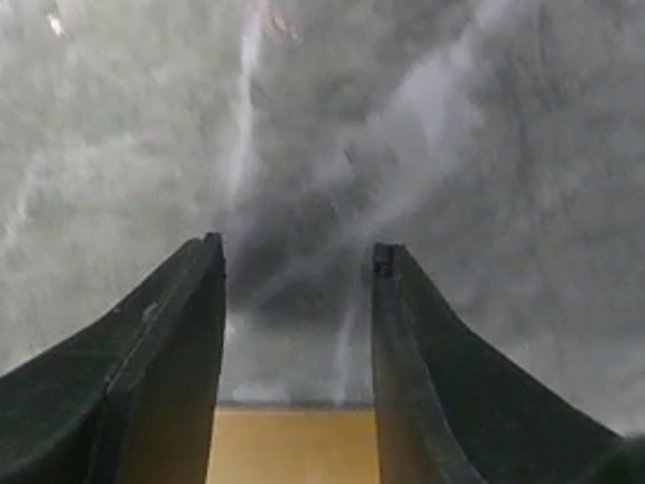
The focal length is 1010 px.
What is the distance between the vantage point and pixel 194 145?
0.149 meters

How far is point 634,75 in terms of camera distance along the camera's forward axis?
14.0cm

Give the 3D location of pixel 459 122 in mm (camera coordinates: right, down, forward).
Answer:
(20, -17, 144)

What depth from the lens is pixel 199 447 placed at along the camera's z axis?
0.126 m

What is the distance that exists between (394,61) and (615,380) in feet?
0.201

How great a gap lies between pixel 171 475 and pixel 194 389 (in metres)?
0.015

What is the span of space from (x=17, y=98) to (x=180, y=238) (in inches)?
1.25

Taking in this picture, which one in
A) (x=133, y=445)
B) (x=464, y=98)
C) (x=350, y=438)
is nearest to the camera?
(x=133, y=445)

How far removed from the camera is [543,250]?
5.96 inches

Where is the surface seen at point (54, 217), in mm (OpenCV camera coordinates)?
(-41, -4, 155)

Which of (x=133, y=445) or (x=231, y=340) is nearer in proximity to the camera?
(x=133, y=445)

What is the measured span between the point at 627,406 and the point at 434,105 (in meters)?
0.058

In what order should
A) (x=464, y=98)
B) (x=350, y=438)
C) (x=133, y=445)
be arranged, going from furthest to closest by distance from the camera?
(x=350, y=438) > (x=464, y=98) > (x=133, y=445)

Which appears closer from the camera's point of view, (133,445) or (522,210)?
(133,445)

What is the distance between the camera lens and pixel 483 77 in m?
0.141

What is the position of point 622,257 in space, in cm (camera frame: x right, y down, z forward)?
(4.5, 0.2, 15.1)

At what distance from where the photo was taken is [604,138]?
0.472 feet

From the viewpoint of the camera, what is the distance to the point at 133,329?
108 millimetres

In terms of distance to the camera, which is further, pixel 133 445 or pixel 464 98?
pixel 464 98

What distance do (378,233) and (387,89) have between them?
2.2 centimetres

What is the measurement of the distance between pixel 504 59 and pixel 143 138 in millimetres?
54

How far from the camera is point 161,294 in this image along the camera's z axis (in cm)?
11.9

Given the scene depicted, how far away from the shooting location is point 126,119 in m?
0.148
